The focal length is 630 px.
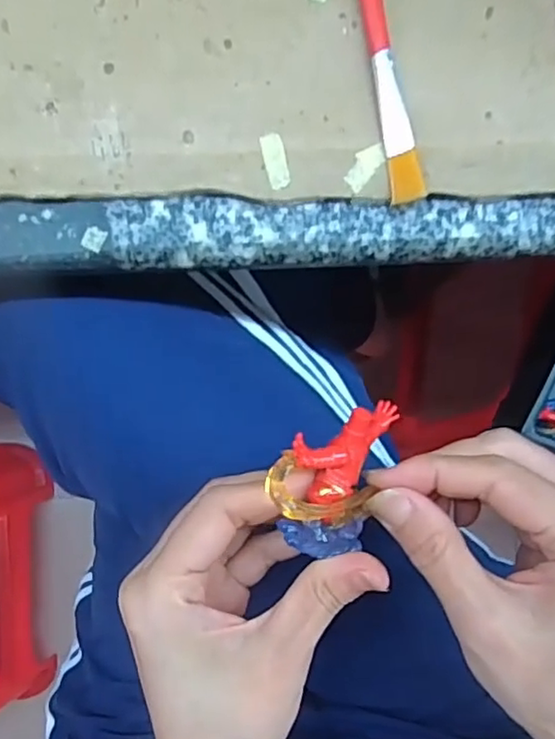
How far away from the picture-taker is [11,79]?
0.867 ft

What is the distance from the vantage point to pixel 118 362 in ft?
1.020

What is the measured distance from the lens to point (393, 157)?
26.5 centimetres

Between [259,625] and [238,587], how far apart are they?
0.035 meters

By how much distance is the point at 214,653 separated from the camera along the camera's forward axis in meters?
0.192

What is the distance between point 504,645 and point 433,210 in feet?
0.546

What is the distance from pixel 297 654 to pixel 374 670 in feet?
0.515

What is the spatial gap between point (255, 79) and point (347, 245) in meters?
0.067

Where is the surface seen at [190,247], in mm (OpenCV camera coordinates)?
(-35, -41, 269)

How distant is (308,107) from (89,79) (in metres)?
0.082

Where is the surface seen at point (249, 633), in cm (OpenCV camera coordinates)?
(-1.0, 9.2, 20.1)

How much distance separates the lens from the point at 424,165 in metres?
0.265

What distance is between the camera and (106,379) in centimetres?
30.9

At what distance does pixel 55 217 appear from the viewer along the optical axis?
0.268 m

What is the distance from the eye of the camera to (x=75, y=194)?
264mm

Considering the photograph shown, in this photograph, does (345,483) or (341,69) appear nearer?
(345,483)

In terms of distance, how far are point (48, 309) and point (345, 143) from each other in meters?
0.148

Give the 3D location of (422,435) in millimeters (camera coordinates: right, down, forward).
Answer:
(189, 104, 854)

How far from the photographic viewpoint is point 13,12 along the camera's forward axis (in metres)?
0.268
